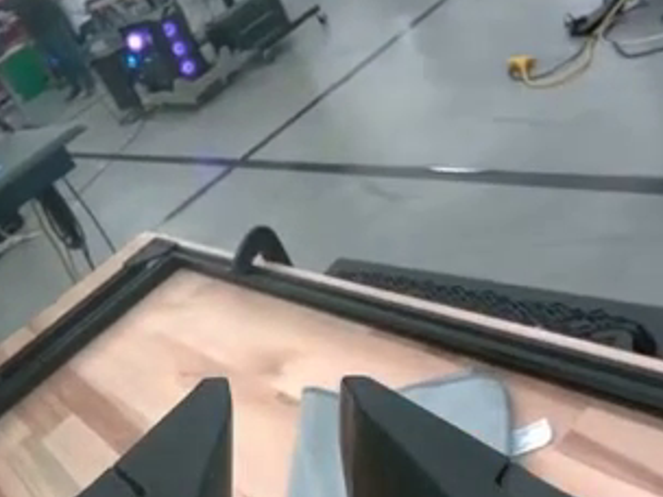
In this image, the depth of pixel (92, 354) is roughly 2.6 ft.
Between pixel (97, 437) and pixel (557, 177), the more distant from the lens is pixel (557, 177).
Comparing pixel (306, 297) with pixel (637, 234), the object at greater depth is pixel (637, 234).
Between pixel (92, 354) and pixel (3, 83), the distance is 16.3 ft.
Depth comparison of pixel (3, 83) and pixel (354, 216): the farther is pixel (3, 83).
